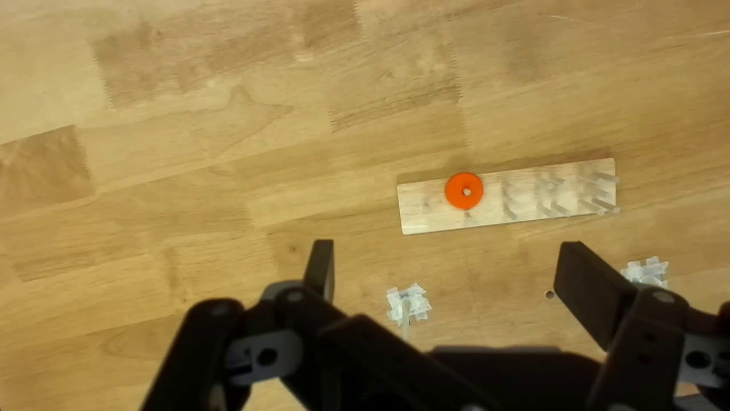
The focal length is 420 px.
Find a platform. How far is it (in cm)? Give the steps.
Location: (490, 197)
Endpoints: (399, 210), (615, 185)
Size in the image = sqrt((615 - 399)^2 + (210 - 185)^2) = 217 px
Real size: about 21.4 cm
Depth = focal length * real size / size in the image = 420 * 21.4 / 217 = 41.4 cm
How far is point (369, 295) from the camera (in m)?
0.469
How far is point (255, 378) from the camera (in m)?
0.115
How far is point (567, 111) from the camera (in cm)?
41.5
